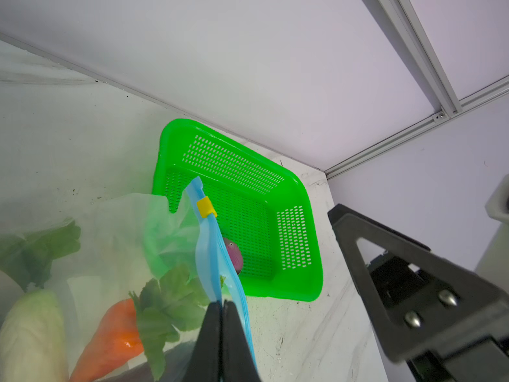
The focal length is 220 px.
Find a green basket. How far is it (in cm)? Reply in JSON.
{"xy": [233, 161], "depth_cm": 46.1}
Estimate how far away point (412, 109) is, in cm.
62.7
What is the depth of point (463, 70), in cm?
51.8
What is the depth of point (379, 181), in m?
0.762
